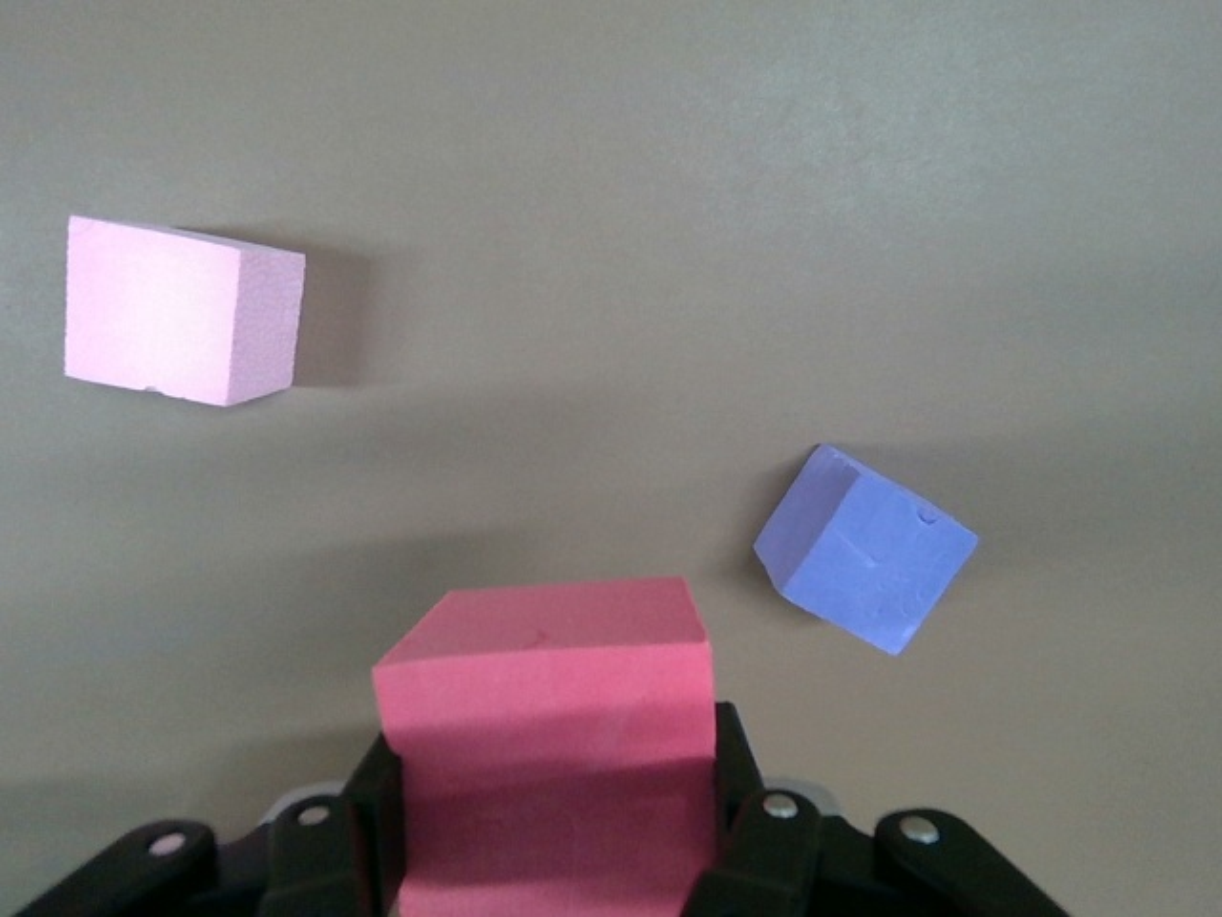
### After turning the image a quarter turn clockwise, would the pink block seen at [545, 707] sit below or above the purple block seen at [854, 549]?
above

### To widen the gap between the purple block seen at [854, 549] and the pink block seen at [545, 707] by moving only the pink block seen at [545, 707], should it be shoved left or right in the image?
left

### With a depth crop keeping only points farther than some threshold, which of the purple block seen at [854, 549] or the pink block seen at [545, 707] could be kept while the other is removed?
the purple block

